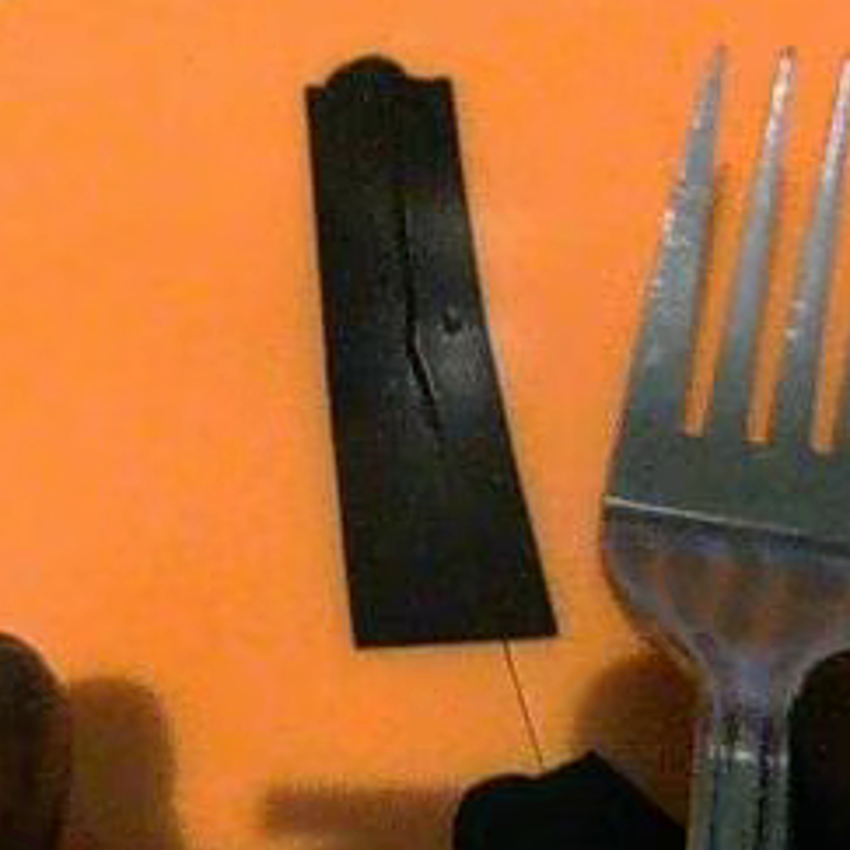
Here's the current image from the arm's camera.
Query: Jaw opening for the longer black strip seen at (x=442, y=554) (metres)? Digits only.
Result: 0.014
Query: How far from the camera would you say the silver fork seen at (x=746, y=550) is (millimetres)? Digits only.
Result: 113
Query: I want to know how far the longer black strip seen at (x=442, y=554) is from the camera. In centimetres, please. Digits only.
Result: 11.9
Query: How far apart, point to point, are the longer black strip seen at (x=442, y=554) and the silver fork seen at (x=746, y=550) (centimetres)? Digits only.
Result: 2.4
